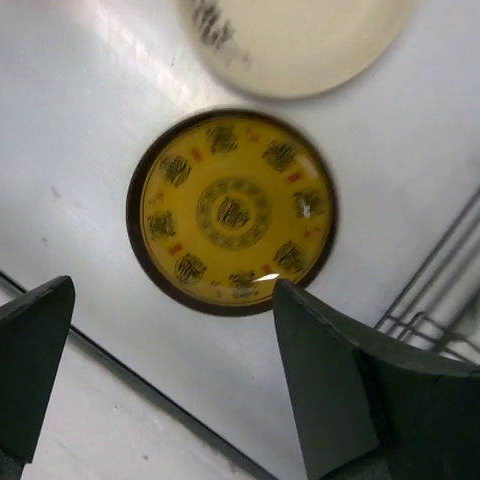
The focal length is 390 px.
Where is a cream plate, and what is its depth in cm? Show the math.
Position in the image: (298, 40)
Edges: (196, 50), (385, 50)
Apparent size = 385 - 196 = 189 px
Real size ≈ 12.3 cm
Depth = focal length · real size / apparent size = 390 · 12.3 / 189 = 25.4 cm
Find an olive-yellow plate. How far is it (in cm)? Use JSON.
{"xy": [230, 212], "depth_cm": 29.6}
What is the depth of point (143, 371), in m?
0.33
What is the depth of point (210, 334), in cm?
31.8
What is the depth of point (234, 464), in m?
0.34
